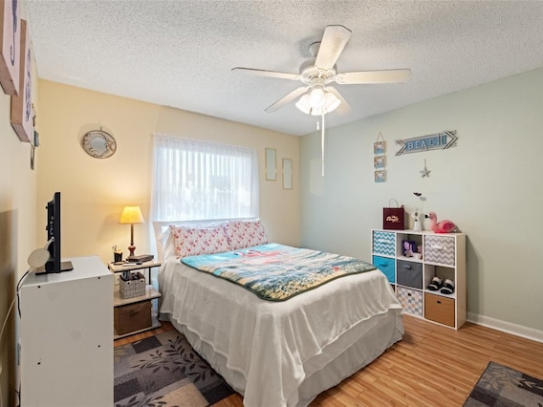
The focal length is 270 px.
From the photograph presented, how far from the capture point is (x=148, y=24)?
1.91 meters

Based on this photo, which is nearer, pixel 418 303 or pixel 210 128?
pixel 418 303

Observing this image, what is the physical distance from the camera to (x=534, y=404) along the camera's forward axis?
165 centimetres

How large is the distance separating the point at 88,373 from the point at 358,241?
11.3ft

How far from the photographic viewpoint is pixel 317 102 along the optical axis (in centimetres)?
213

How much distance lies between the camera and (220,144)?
12.9 ft

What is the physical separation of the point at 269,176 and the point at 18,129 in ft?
11.1

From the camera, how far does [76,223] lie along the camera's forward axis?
295 cm

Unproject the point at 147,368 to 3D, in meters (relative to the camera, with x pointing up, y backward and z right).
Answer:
(-1.31, -2.17, -0.98)

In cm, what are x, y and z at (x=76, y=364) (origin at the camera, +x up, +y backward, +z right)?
(-69, -119, -84)

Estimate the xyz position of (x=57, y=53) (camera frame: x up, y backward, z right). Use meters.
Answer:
(1.24, -2.29, -1.75)

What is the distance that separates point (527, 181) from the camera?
246 cm

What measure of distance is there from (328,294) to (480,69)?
2525mm

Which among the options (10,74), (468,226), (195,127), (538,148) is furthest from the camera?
(195,127)

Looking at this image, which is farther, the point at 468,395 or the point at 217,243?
the point at 217,243

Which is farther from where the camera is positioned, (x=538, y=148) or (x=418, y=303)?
(x=418, y=303)

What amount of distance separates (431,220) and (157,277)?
336 centimetres

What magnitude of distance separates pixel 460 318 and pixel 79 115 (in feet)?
15.0

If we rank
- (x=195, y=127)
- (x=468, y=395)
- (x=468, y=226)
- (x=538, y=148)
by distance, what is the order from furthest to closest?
(x=195, y=127) → (x=468, y=226) → (x=538, y=148) → (x=468, y=395)

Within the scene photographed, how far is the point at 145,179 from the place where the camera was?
3370mm

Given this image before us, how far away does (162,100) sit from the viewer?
3.30 m

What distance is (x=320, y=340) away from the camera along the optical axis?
1.79 metres

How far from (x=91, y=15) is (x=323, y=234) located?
150 inches
